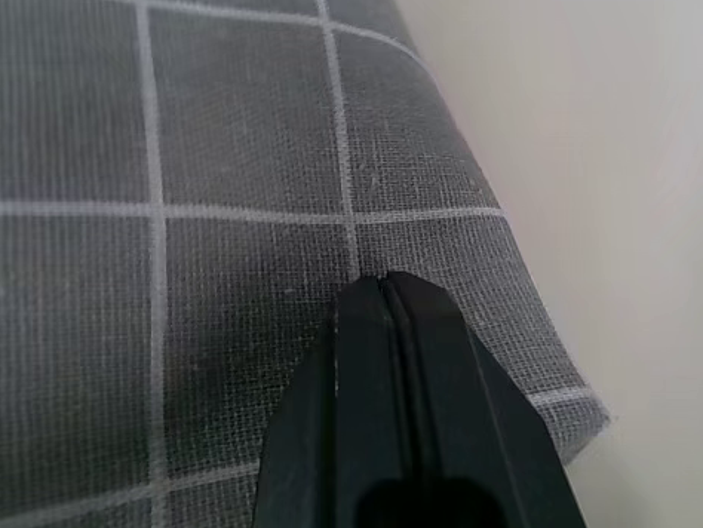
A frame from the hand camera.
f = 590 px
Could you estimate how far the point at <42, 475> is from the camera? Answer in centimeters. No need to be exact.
7 cm.

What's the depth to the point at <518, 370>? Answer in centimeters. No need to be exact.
10 cm.

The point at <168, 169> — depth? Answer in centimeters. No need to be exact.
9 cm.

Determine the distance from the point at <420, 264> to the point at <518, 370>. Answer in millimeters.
24 mm.

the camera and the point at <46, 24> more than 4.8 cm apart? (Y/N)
Y.

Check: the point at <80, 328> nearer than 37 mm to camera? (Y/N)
N.

